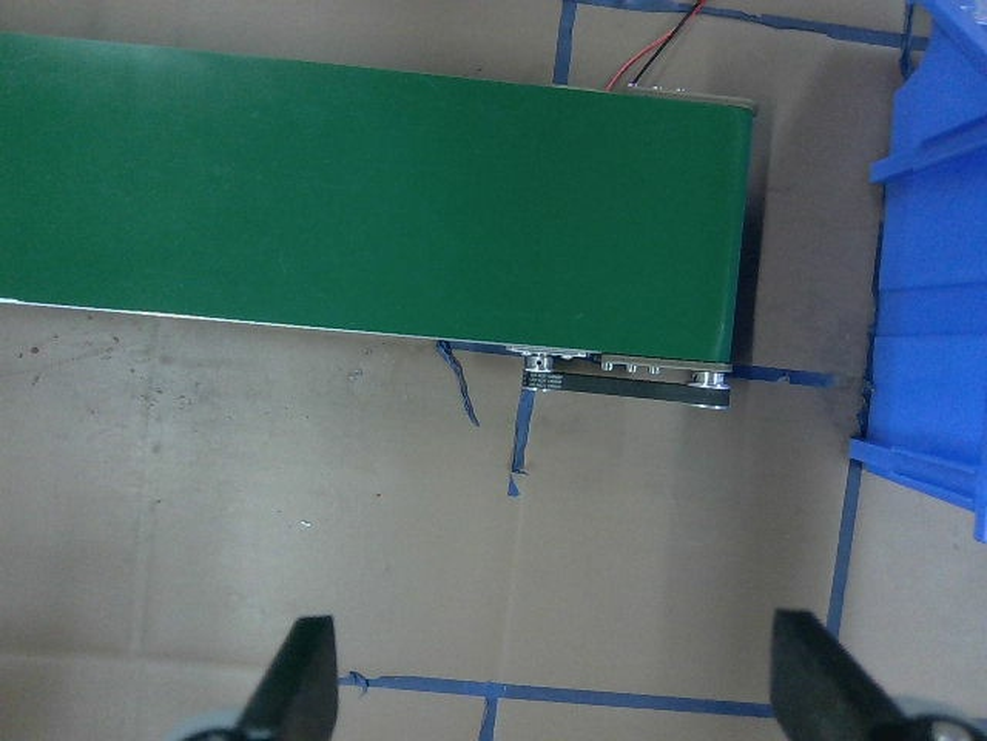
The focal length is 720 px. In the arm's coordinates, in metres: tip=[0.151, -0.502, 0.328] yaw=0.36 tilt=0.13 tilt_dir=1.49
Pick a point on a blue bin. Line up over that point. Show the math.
Blue bin: at (927, 431)
Going straight down, the gripper lands at: (489, 459)
Error right in the image ~ 0.261 m
Error up in the image ~ 0.018 m
Image right, in the arm's axes = (cos(yaw), sin(yaw)) = (cos(0.36), sin(0.36)) = (0.936, 0.352)
Image up, in the arm's axes = (-sin(yaw), cos(yaw)) = (-0.352, 0.936)
Move = error right * image right + error up * image up = 0.261 * (0.936, 0.352) + 0.018 * (-0.352, 0.936) = (0.238, 0.109) m
New position = tip + move = (0.151, -0.502) + (0.238, 0.109) = (0.389, -0.393) m
Length of the move = sqrt(0.238**2 + 0.109**2) = 0.262 m
Lined up to begin with (within 0.02 m)? 0.262 >= 0.02, so no
